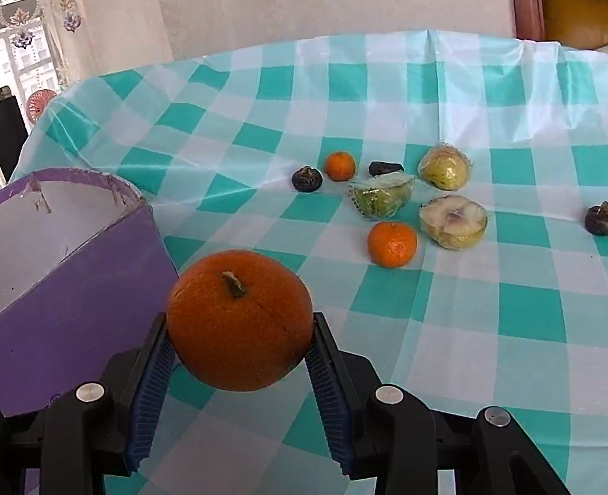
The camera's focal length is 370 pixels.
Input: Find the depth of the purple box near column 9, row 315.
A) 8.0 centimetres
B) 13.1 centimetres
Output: B) 13.1 centimetres
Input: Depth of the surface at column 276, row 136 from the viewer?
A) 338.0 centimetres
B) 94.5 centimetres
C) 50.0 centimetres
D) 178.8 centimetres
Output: C) 50.0 centimetres
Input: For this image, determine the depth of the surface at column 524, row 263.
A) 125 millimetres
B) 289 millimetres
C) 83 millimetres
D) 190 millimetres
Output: B) 289 millimetres
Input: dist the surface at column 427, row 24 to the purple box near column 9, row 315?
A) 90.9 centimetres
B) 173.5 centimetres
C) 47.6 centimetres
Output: A) 90.9 centimetres
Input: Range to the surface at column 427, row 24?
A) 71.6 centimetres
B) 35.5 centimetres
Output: A) 71.6 centimetres
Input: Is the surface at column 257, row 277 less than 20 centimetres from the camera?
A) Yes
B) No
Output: A) Yes
